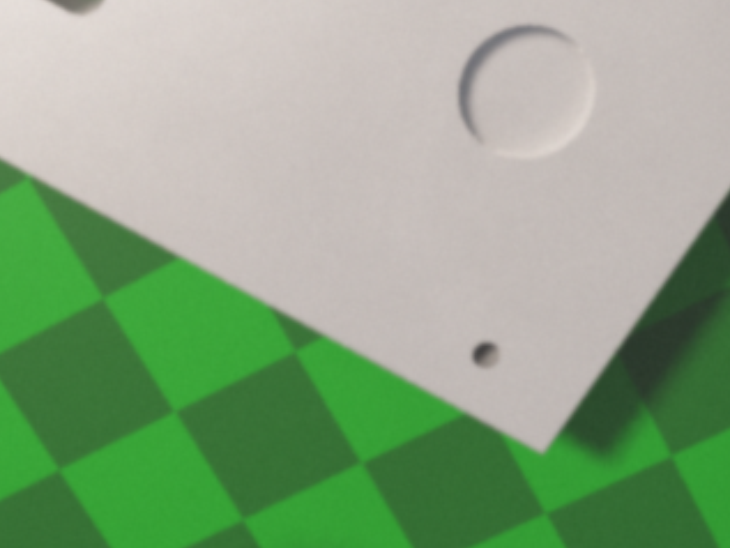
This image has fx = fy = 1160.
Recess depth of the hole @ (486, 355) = 0.7 centimeters
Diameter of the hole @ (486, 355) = 0.4 centimeters
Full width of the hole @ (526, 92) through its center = 1.9 centimeters
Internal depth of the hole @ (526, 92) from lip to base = 0.3 centimeters
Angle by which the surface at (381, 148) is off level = 0 deg
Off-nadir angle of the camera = 20 deg
